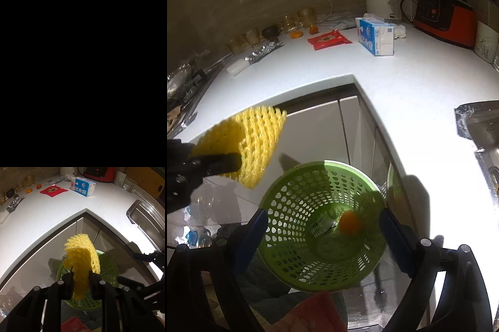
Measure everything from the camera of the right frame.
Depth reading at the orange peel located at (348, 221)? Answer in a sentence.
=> The depth of the orange peel located at (348, 221) is 0.489 m.
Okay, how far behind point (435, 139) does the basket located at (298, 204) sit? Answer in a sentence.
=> Compared with point (435, 139), the basket located at (298, 204) is farther from the lens by 0.287 m.
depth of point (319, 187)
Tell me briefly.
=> Looking through the camera, point (319, 187) is about 0.414 m away.
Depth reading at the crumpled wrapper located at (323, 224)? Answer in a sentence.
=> The image puts the crumpled wrapper located at (323, 224) at a depth of 0.499 m.
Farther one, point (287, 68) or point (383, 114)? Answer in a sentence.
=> Of point (287, 68) and point (383, 114), the camera is farther from point (287, 68).
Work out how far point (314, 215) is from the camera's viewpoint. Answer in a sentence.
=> From where the picture was taken, point (314, 215) is about 0.510 m away.
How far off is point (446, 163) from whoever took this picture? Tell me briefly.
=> Along the camera's viewing axis, point (446, 163) is 0.127 m out.
